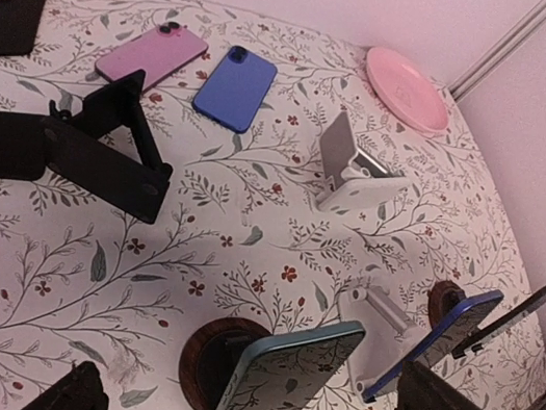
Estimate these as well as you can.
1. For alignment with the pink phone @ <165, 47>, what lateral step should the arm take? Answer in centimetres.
Best guess: 10 centimetres to the left.
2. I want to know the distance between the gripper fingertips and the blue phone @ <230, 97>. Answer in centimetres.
Estimated at 36 centimetres.
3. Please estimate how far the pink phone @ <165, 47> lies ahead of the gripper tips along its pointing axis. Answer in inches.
Something like 15 inches.
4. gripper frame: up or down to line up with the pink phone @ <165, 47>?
It's up in the gripper's frame.
